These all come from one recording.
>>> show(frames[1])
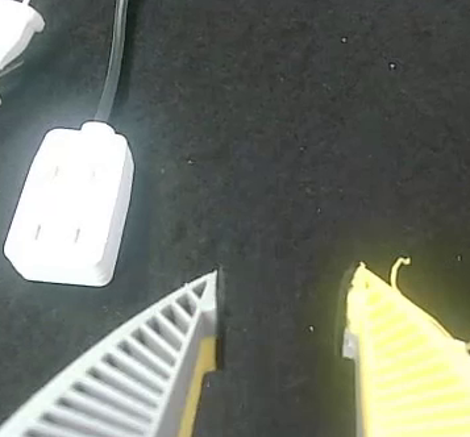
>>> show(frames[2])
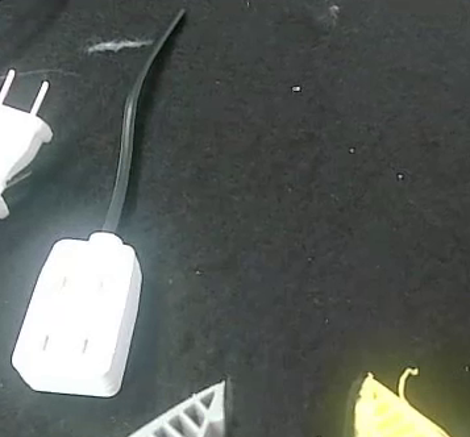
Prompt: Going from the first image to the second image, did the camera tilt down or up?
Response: up

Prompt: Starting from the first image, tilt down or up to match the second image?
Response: up

